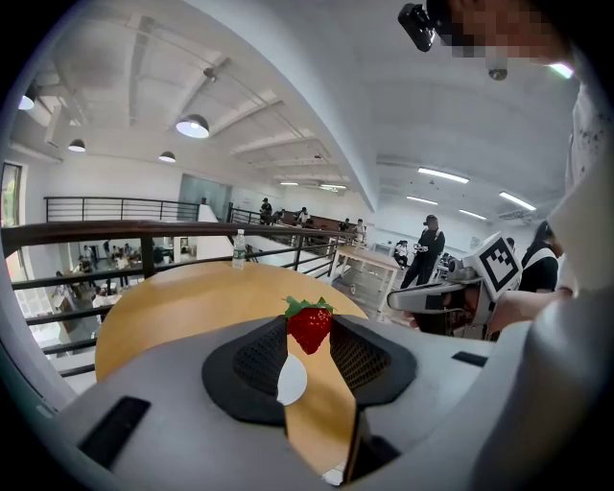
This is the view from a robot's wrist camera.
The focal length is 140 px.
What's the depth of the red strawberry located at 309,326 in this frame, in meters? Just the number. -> 0.104
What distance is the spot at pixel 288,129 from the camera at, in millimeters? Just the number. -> 3610
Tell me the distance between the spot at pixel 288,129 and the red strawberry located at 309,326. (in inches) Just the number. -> 195.4
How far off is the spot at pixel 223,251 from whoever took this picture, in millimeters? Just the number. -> 3658
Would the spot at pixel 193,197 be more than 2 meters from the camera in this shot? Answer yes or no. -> yes
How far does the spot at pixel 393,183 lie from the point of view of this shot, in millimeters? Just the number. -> 5457
